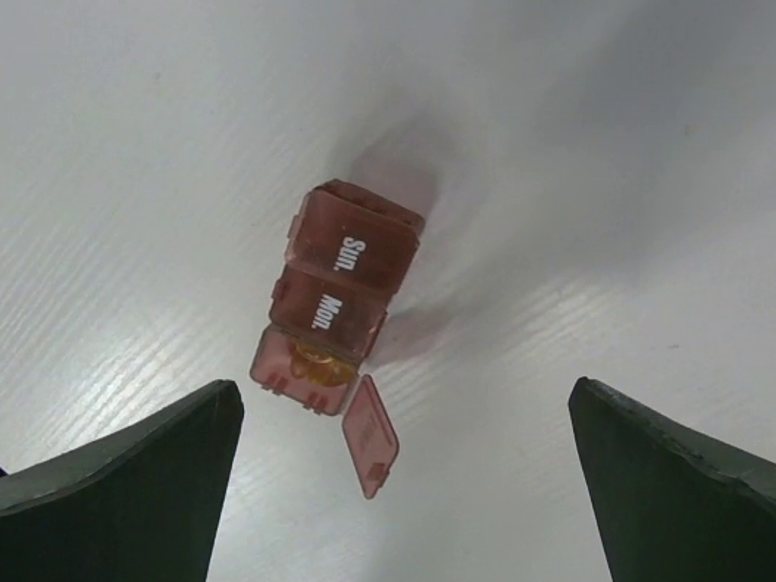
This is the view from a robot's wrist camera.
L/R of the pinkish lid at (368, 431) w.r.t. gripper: left
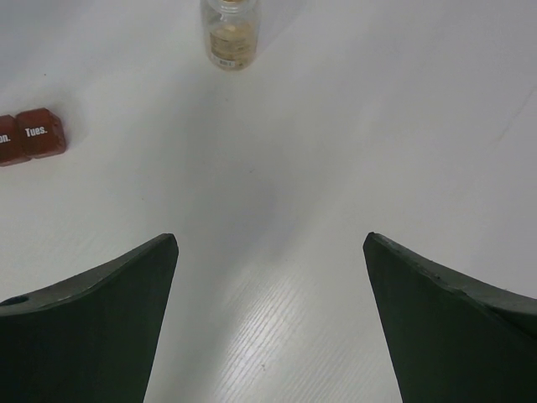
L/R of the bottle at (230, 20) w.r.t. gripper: left
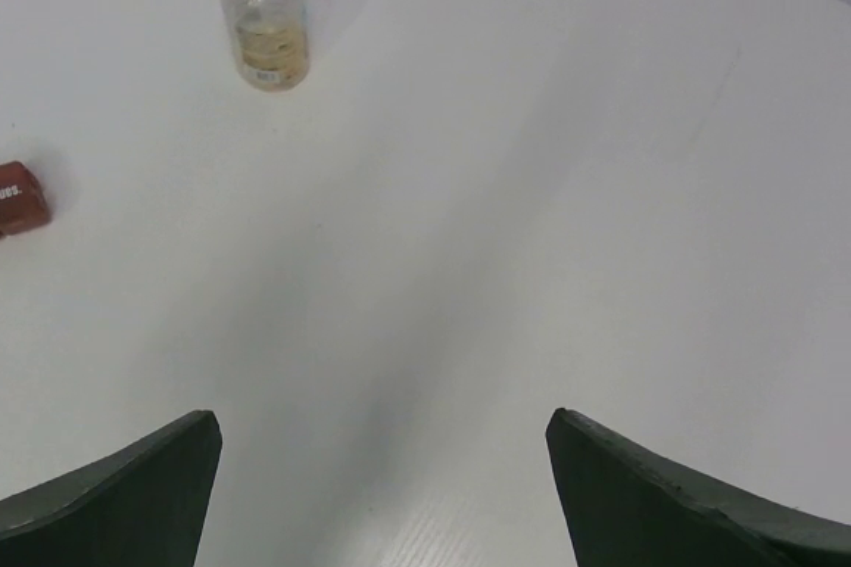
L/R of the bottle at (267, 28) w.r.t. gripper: left
